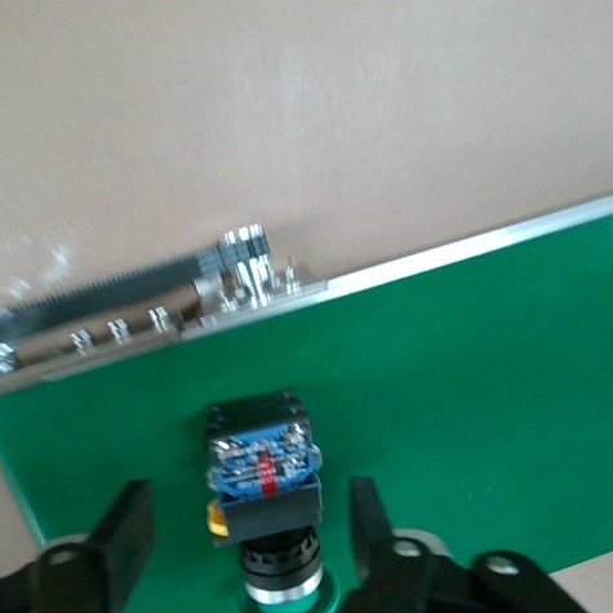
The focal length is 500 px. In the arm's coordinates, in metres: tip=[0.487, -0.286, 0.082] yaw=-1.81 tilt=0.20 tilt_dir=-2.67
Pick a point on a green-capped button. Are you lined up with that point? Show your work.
Green-capped button: at (262, 478)
Going straight down, the gripper lands at: (251, 501)
Offset right in the picture ~ 0.003 m
Offset up in the picture ~ 0.007 m
Picture right, in the arm's axes = (cos(yaw), sin(yaw)) = (cos(-1.81), sin(-1.81)) = (-0.237, -0.972)
Picture up, in the arm's axes = (-sin(yaw), cos(yaw)) = (0.972, -0.237)
Move = offset right * picture right + offset up * picture up = 0.003 * (-0.237, -0.972) + 0.007 * (0.972, -0.237) = (0.006, -0.005) m
Goal = tip + move = (0.487, -0.286) + (0.006, -0.005) = (0.493, -0.291) m
Length of the move = sqrt(0.006**2 + (-0.005)**2) = 0.008 m
Lined up (within 0.02 m)? 0.008 < 0.02, so yes
